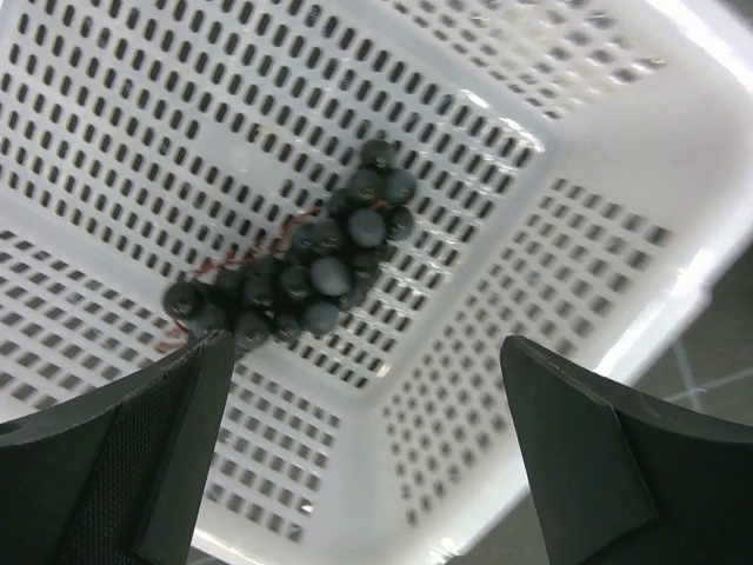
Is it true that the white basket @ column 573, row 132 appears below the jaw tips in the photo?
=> No.
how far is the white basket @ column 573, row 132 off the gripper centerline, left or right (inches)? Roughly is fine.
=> 4in to the right to line up with the white basket @ column 573, row 132.
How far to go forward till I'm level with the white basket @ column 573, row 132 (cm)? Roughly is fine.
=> Something like 10cm.
